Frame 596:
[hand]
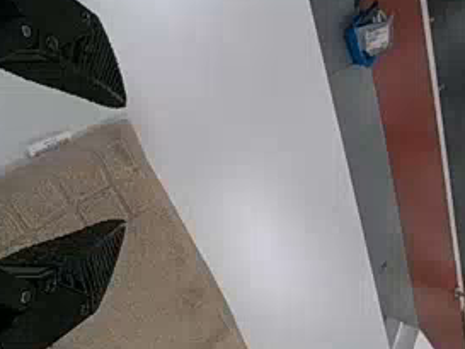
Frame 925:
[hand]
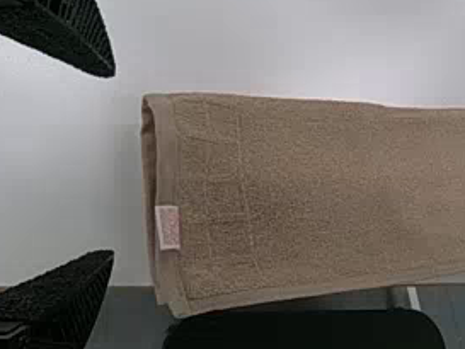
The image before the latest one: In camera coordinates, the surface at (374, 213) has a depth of 84.1 inches.
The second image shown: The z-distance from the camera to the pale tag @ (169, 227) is 9.9 inches.
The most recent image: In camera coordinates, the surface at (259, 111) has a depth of 12.3 inches.
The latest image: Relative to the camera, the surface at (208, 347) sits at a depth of 27.4 inches.
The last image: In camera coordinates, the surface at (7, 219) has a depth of 9.2 inches.
